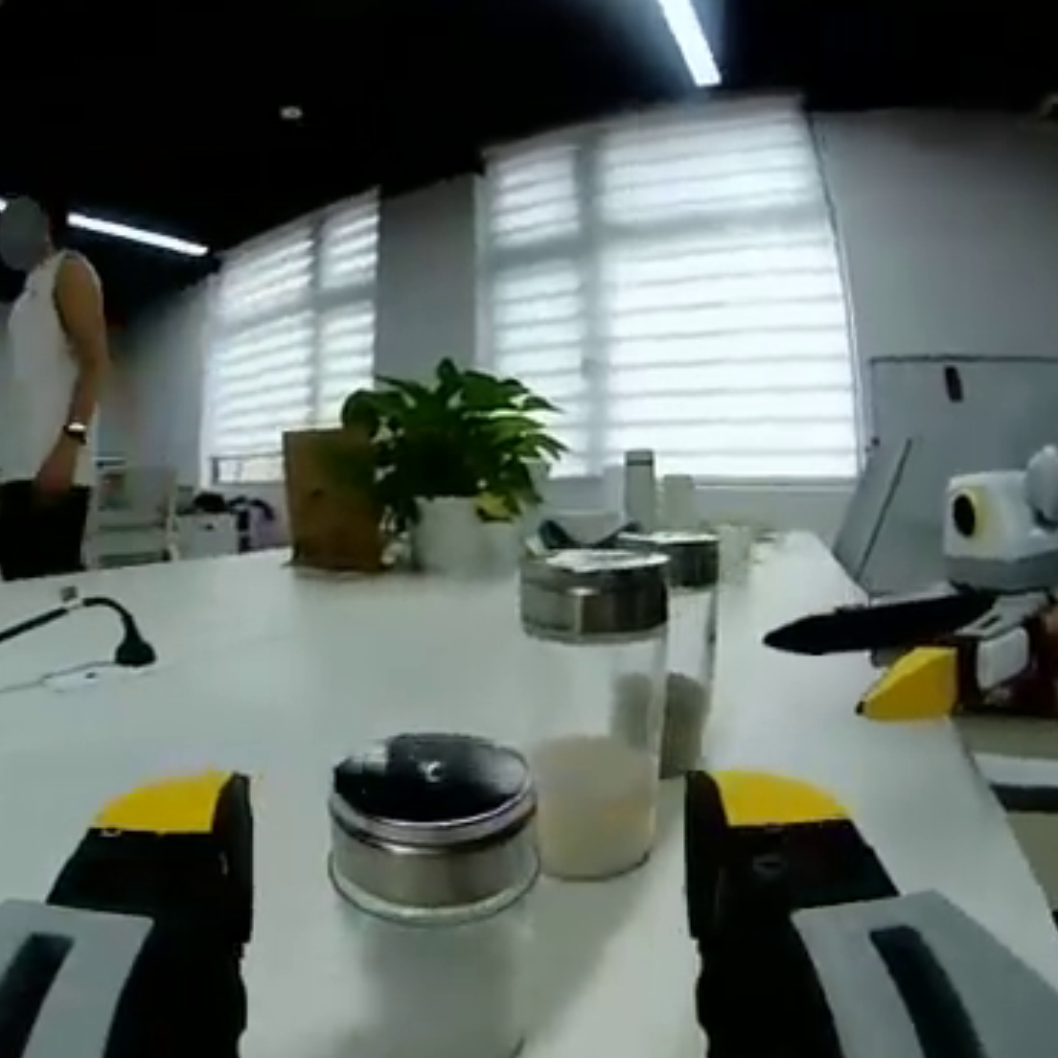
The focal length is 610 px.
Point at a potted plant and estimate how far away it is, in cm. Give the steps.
Pixel: (464, 438)
Endpoints: (377, 495), (547, 425)
Apparent size = sqrt((547 - 377)^2 + (495 - 425)^2) = 184 px
True size ≈ 30.9 cm
Distance from the camera = focal length * true size / apparent size = 610 * 30.9 / 184 = 102.4 cm
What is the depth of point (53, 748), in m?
0.264
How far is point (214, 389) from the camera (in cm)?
392.6
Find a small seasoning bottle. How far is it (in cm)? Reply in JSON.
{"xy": [694, 553], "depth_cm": 27.3}
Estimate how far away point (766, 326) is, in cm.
211.8
